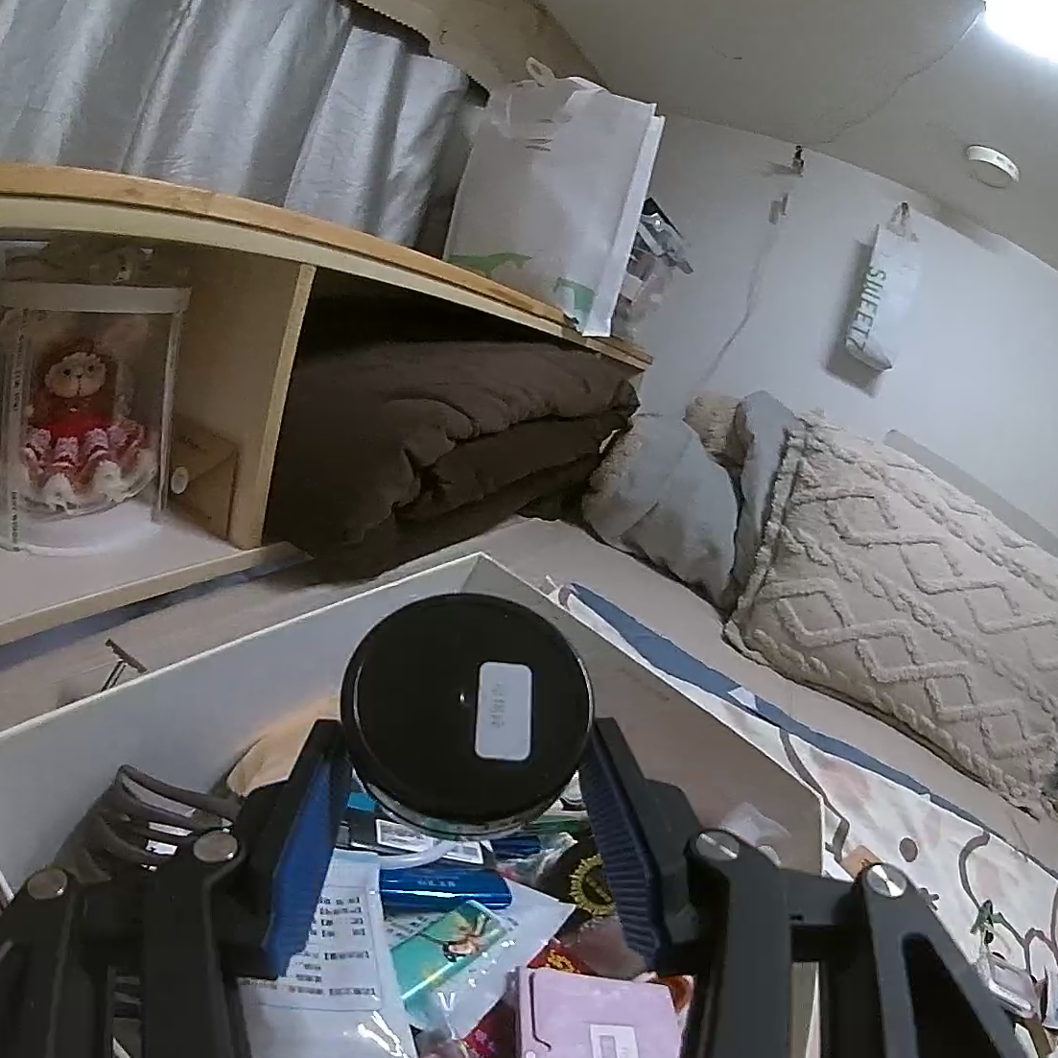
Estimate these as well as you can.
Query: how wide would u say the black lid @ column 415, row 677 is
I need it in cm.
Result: 4.7
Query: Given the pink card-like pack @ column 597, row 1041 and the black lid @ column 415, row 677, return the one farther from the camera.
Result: pink card-like pack
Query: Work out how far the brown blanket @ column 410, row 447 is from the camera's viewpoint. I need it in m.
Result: 0.490
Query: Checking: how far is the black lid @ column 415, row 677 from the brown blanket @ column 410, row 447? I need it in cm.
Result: 40.5
